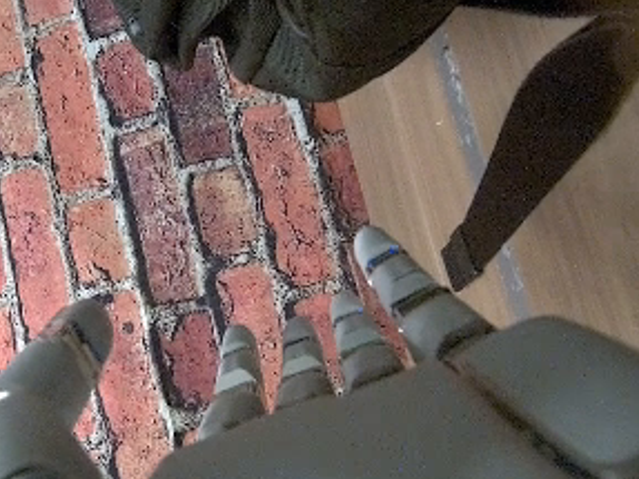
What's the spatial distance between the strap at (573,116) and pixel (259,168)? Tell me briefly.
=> distance from the strap at (573,116) to pixel (259,168) is roughly 37.9 centimeters
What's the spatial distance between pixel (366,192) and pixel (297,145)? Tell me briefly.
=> distance from pixel (366,192) to pixel (297,145) is roughly 8.7 centimeters
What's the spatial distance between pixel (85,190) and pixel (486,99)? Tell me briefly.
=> distance from pixel (85,190) to pixel (486,99) is roughly 41.2 centimeters
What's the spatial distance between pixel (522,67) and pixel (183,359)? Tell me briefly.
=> distance from pixel (522,67) to pixel (183,359) is roughly 37.5 centimeters
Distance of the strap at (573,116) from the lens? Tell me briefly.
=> The z-distance from the camera to the strap at (573,116) is 17.5 centimeters.
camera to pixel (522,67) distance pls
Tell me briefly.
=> The estimated depth of pixel (522,67) from the camera is 21.6 centimeters.
